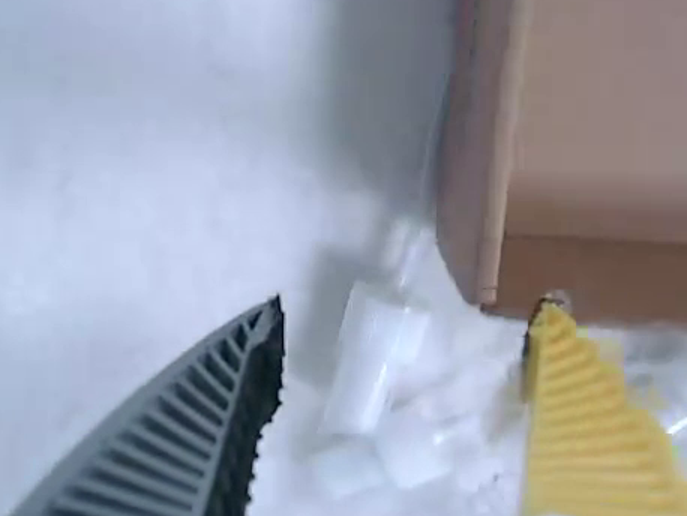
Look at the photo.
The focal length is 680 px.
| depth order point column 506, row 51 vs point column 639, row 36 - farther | point column 639, row 36 |
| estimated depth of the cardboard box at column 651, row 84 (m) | 0.180 |
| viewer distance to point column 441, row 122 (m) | 0.179 |
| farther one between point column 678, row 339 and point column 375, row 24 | point column 678, row 339 |
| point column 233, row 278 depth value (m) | 0.191 |
